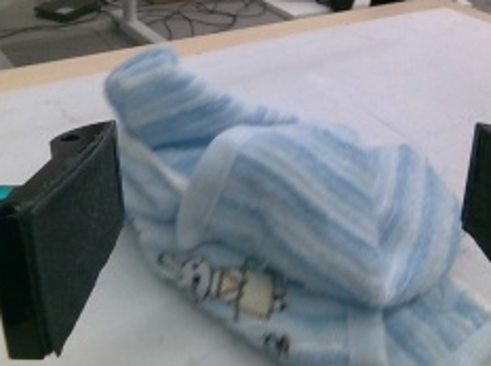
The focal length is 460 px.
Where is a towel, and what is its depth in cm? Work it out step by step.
Pixel: (293, 221)
Opposite edges: (252, 344), (341, 126)
Apparent size = √((341 - 252)² + (344 - 126)²) = 235 px
True size ≈ 10.3 cm
Depth = focal length × true size / apparent size = 460 × 10.3 / 235 = 20.2 cm
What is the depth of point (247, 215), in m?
0.19
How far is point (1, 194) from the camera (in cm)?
7.6
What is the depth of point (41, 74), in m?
0.38
